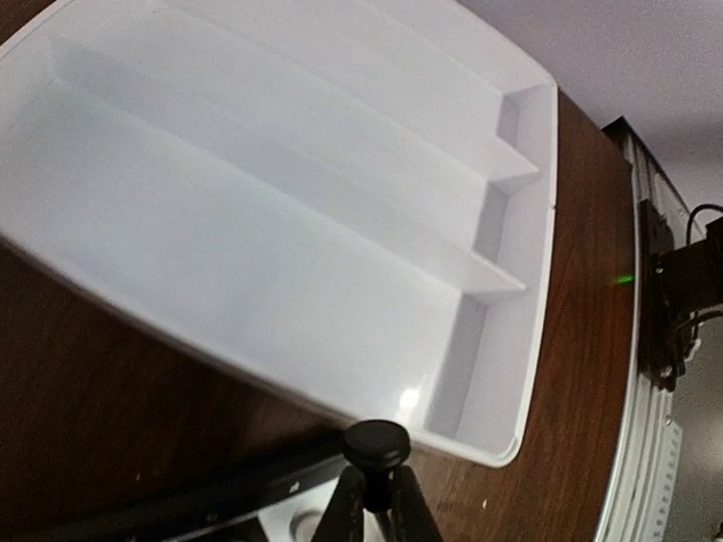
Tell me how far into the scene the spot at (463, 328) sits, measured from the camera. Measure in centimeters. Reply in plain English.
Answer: Around 19 cm.
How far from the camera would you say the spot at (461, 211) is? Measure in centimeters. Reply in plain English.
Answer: That's 21 cm.
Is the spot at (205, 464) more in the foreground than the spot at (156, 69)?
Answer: yes
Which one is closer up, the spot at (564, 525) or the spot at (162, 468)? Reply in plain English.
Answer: Pretty sure it's the spot at (162, 468).
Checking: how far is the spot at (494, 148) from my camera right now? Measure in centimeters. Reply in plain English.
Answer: About 21 cm.
